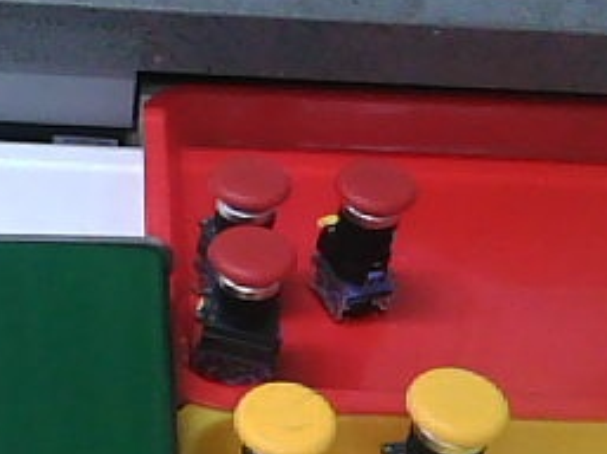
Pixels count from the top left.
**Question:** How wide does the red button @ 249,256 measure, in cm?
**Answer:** approximately 3.6 centimeters

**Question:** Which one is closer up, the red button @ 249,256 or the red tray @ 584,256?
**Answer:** the red button

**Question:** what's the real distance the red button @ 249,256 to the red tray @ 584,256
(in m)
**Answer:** approximately 0.231 meters

